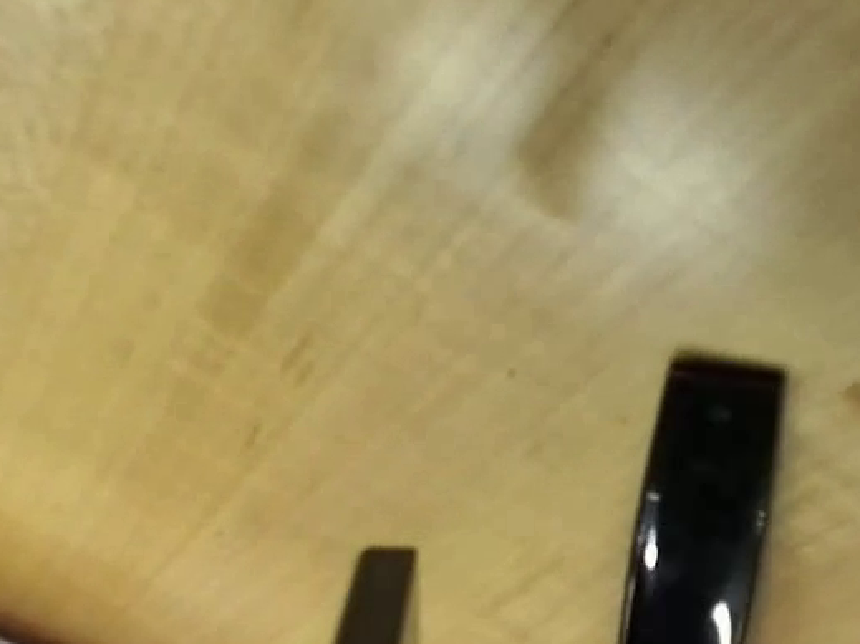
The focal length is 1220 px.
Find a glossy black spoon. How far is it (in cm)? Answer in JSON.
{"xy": [698, 588], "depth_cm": 19.5}
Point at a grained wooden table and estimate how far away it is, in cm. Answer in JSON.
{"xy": [219, 156], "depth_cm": 16.3}
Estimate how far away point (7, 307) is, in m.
0.20
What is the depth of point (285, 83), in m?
0.15
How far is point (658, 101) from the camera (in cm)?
14.0
